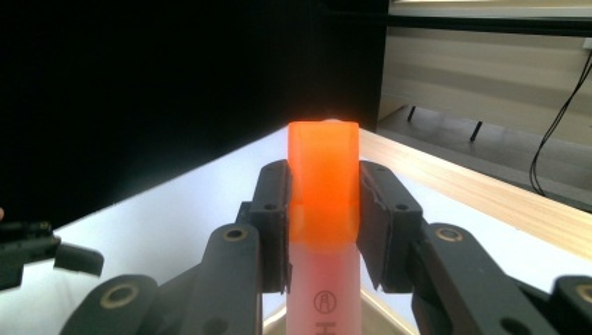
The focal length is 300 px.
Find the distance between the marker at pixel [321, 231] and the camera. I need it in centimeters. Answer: Approximately 8.9 cm.
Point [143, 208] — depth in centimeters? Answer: Approximately 42.8 cm.
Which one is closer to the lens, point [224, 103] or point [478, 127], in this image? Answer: Point [224, 103].
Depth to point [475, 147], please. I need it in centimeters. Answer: Approximately 159.4 cm.
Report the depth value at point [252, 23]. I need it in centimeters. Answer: Approximately 81.4 cm.
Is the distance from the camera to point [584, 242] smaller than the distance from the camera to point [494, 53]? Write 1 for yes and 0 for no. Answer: 1
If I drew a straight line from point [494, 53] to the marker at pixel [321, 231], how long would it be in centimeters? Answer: Approximately 141.6 cm.
